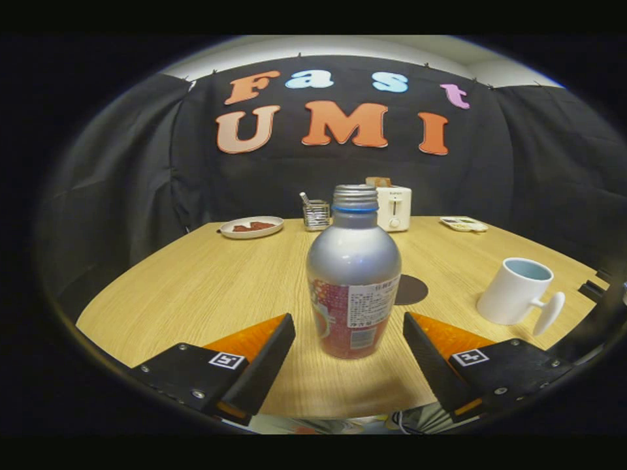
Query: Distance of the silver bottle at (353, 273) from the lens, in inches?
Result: 4.6 in.
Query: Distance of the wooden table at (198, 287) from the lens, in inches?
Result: 11.5 in.
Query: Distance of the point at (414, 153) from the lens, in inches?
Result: 25.0 in.
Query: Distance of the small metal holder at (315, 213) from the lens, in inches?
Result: 22.6 in.
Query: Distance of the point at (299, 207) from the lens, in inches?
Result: 30.5 in.
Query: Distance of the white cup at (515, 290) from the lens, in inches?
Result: 4.9 in.
